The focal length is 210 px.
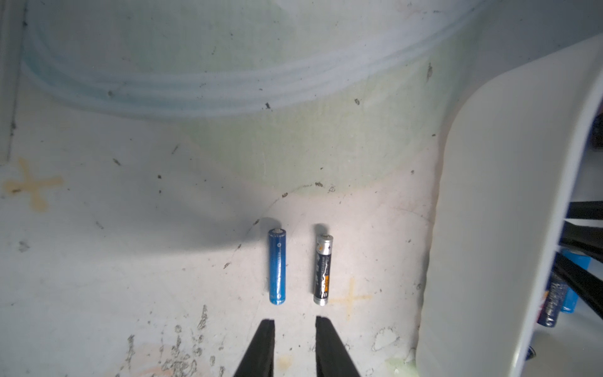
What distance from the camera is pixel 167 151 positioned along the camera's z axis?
10.7 centimetres

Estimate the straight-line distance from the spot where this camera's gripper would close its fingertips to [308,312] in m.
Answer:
0.054

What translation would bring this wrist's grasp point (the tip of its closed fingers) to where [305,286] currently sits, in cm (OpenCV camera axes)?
(0.6, 0.3, 4.4)

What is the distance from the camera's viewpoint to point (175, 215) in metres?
0.115

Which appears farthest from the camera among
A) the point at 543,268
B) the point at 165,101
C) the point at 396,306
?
the point at 396,306

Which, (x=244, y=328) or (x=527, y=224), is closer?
(x=527, y=224)

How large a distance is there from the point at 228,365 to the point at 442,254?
15.7cm

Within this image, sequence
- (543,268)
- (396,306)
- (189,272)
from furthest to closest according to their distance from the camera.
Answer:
(396,306), (189,272), (543,268)

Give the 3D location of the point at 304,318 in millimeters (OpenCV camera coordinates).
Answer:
(6, 77, 145)

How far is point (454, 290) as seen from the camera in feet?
0.401

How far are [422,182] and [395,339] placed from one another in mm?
115

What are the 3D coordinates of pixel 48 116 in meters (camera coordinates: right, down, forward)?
(-0.112, -0.035, 0.096)

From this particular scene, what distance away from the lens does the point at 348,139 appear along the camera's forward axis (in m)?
0.122

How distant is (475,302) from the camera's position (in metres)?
0.107

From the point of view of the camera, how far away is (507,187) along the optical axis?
0.091 metres

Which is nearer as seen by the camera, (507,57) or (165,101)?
(165,101)

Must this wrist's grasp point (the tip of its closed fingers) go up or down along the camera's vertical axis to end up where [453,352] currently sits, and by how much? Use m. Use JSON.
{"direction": "down", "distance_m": 0.033}

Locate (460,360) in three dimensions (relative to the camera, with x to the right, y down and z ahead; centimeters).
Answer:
(9.1, 8.3, 11.6)

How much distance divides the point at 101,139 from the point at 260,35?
0.090m

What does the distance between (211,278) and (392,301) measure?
127mm

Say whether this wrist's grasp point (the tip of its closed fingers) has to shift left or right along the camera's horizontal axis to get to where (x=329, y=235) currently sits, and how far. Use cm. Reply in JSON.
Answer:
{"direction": "right", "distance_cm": 2.0}

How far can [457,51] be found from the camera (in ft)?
0.397

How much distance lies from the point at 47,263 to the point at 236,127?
4.66 inches

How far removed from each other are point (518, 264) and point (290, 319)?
122mm

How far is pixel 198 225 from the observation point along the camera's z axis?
4.66 inches

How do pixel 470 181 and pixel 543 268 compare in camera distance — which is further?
pixel 470 181

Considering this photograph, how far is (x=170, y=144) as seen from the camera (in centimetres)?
10.7
